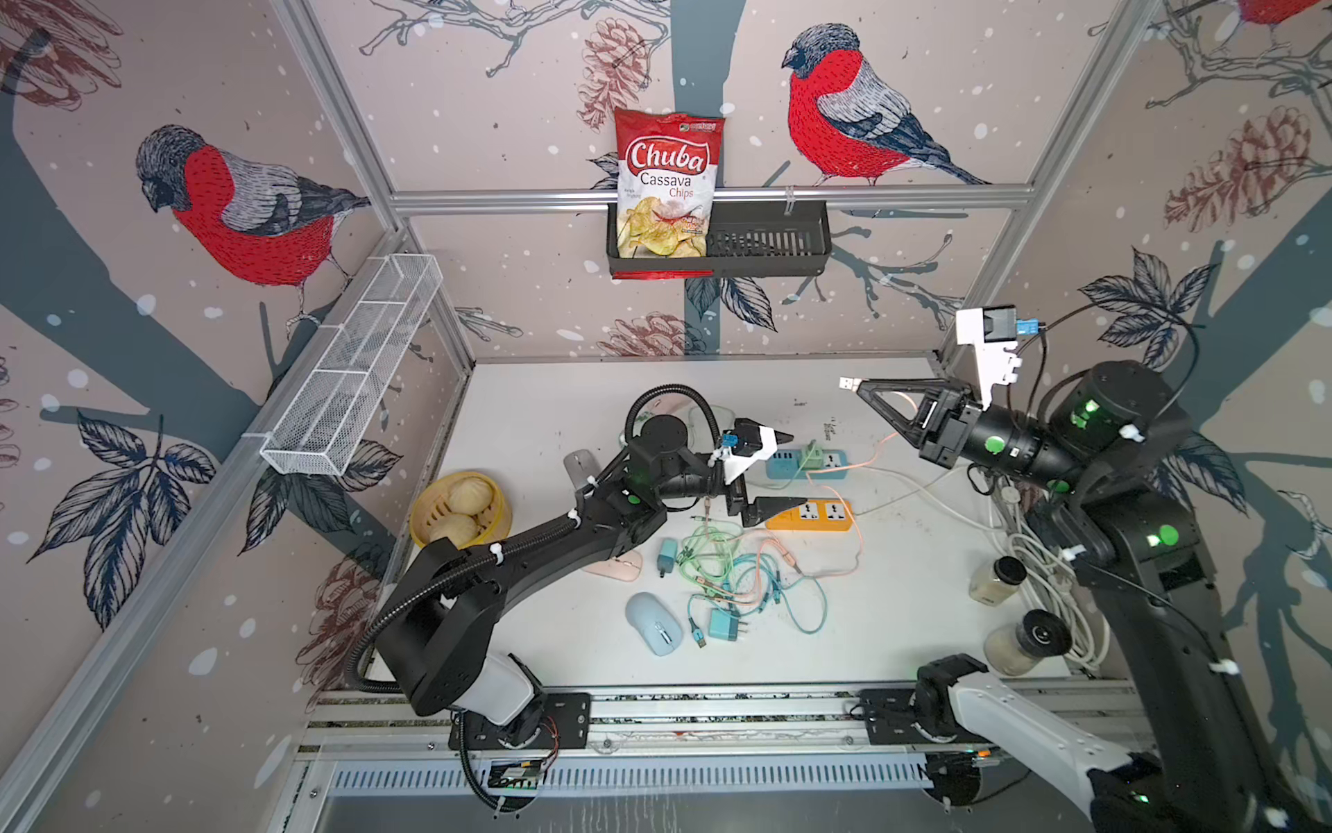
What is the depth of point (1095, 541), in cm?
38.5
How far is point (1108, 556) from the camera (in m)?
0.382
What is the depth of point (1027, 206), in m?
0.950
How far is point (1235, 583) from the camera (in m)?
0.616
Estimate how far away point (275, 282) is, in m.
0.710
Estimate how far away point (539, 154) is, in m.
0.914
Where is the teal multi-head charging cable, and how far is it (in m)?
(731, 595), 0.854 m
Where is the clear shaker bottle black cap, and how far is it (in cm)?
(995, 584), 81.2 cm
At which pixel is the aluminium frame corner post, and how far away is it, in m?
(316, 57), 0.756 m
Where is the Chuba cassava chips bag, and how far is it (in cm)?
(667, 164), 84.4 cm
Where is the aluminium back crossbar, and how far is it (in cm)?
(715, 194), 89.1 cm
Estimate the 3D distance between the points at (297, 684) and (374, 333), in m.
0.539
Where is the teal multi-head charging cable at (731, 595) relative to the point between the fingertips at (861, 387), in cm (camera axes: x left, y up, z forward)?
9.8, -34.3, 34.2
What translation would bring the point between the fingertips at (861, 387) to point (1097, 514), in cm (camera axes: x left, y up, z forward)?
-14.2, -10.2, -11.8
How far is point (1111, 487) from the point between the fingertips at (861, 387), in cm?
21.2
